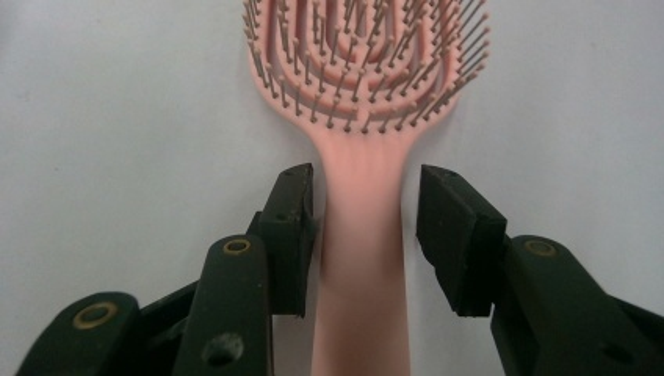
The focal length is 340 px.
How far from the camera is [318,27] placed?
0.314ft

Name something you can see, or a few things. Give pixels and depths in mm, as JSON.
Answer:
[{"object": "brush handle", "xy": [360, 259], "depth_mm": 90}]

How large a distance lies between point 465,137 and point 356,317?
7.4 centimetres

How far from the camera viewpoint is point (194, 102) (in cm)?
11.7

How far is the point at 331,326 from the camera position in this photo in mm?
89

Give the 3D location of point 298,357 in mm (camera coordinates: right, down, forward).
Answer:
(-9, 46, 92)

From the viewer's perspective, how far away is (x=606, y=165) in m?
0.122

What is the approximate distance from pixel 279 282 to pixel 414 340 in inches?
2.41

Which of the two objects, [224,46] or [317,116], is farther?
[224,46]

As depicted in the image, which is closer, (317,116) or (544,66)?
(317,116)

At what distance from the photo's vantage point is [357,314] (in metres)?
0.089

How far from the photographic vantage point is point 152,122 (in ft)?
0.379

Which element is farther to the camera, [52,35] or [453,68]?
[52,35]

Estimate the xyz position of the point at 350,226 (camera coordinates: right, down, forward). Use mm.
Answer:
(5, 10, 91)

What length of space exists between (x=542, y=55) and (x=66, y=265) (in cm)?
18.1

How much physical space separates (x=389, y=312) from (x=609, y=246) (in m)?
0.089

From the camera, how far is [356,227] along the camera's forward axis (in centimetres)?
9.1

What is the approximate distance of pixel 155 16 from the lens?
0.395ft
